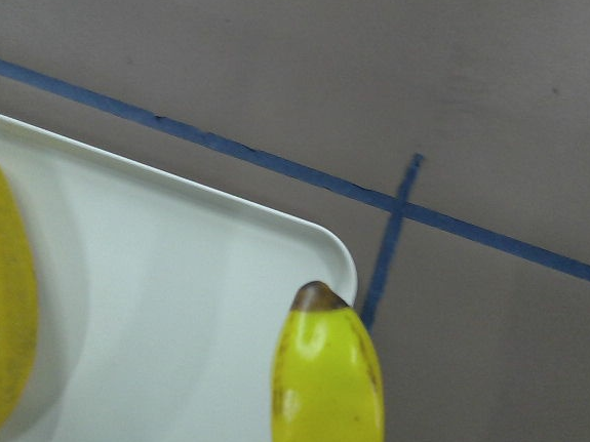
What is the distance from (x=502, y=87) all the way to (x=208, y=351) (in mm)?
256

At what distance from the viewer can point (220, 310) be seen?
293mm

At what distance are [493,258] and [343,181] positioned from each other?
107 millimetres

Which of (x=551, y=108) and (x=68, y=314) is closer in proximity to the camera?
(x=68, y=314)

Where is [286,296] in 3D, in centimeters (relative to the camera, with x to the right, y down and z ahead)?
(-0.5, 4.7, 29.5)

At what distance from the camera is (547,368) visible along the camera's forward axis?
296mm

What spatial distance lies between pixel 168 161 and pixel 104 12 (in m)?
0.111

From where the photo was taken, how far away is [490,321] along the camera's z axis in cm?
29.9

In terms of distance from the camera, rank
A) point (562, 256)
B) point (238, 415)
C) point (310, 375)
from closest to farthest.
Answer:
point (310, 375), point (238, 415), point (562, 256)

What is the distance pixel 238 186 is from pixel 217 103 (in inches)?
2.25

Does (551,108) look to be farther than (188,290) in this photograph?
Yes

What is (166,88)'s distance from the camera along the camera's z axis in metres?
0.312

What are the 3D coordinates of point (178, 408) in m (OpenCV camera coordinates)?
(-0.070, 0.113, 0.284)

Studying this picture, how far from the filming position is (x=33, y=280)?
0.281 m

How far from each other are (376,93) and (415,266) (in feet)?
0.379

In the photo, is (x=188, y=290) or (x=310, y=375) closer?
(x=310, y=375)

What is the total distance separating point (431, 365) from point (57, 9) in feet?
1.098

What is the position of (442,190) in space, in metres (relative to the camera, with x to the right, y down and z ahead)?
(0.095, -0.020, 0.309)

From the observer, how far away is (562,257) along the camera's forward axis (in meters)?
0.306

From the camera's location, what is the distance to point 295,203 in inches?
12.01

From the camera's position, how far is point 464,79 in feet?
1.048

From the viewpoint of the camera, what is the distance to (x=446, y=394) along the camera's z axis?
0.292m

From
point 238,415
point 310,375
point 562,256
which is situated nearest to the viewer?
point 310,375
